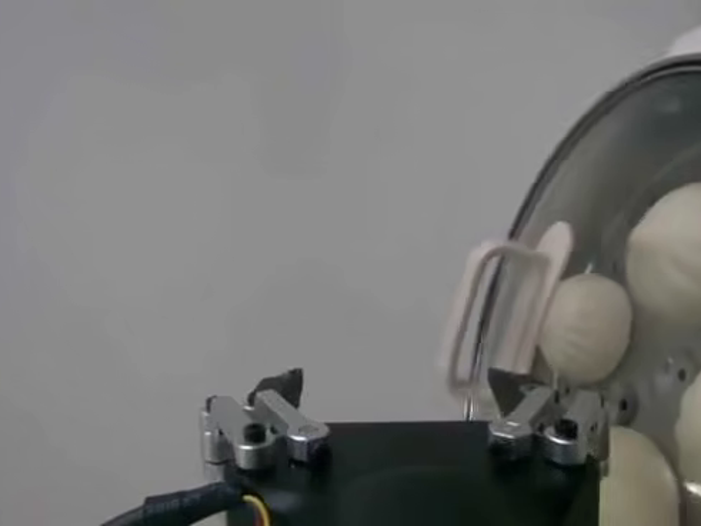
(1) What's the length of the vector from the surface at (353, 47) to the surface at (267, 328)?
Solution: approx. 340 mm
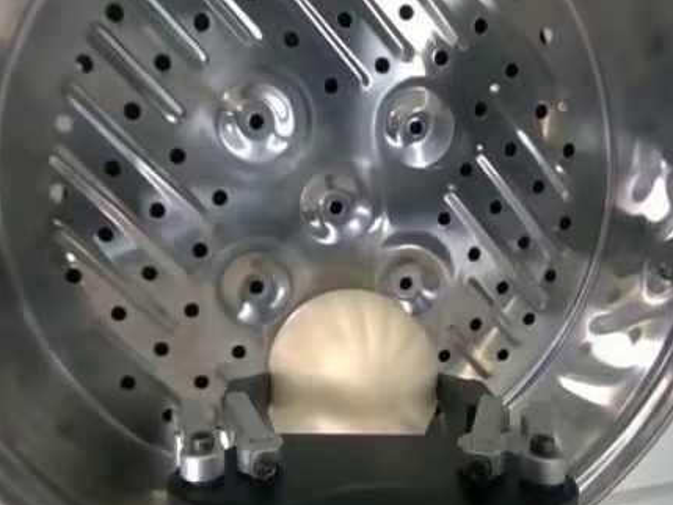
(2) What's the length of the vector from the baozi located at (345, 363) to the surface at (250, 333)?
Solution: approx. 53 mm
